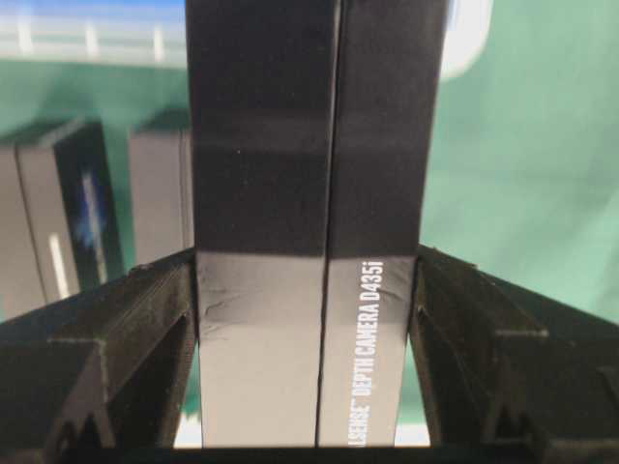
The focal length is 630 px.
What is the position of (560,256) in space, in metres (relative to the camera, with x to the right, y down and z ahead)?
(0.194, 0.012, 0.479)

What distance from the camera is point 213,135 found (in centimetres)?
13.3

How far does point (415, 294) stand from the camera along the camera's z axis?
144 millimetres

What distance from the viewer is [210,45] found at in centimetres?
12.5

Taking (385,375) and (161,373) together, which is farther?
(385,375)

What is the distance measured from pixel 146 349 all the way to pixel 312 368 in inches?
1.95

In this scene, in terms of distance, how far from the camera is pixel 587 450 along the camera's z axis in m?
0.08

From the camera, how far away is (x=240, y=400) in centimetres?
16.1

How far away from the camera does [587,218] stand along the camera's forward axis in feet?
1.53

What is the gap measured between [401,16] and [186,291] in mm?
75

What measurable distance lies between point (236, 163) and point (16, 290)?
31.6 centimetres

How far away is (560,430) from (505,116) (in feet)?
1.30

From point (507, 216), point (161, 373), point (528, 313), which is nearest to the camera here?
point (528, 313)

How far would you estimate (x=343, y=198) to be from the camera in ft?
0.46

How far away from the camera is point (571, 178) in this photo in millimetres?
457

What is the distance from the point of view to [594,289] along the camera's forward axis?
488 mm

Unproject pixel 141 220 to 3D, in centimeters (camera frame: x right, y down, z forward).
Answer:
(-10.1, -1.2, 38.6)

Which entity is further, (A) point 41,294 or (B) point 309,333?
(A) point 41,294

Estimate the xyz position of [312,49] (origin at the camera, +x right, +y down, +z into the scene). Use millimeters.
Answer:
(1, -38, 126)

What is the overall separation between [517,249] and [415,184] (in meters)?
0.37

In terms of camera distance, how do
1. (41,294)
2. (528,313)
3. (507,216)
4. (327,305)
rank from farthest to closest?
(507,216)
(41,294)
(327,305)
(528,313)

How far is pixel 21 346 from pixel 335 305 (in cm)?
7.5

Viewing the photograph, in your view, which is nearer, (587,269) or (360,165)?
(360,165)
